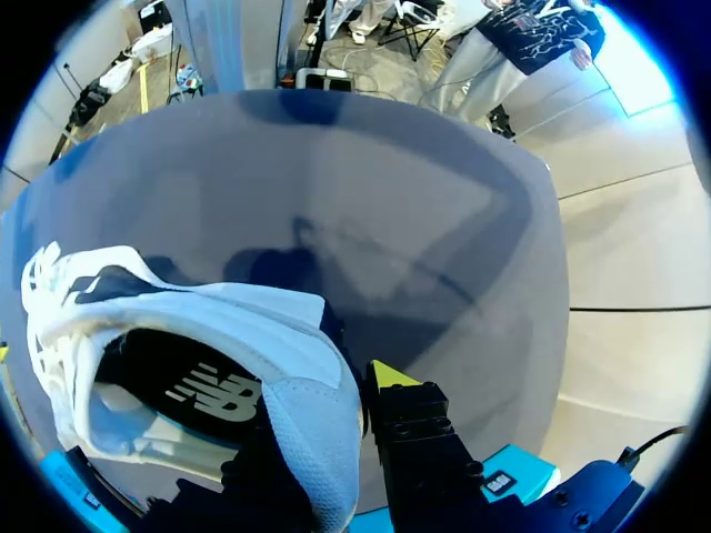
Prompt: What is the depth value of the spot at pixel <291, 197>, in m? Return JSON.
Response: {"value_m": 0.234}

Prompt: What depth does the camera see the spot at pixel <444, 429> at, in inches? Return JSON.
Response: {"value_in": 2.7}

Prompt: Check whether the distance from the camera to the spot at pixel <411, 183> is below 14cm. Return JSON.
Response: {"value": false}

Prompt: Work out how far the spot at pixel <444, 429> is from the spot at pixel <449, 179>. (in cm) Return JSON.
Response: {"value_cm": 31.2}

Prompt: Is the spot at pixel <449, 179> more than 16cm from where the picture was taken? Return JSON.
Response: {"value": true}

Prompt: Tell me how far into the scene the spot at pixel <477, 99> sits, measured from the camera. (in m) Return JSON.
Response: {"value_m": 0.960}

